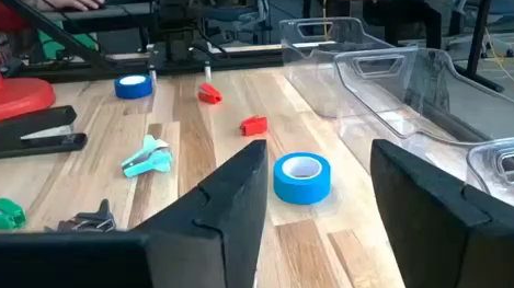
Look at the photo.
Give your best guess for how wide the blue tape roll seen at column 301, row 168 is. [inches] 2.3in
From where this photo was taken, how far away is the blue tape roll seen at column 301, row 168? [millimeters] 384mm
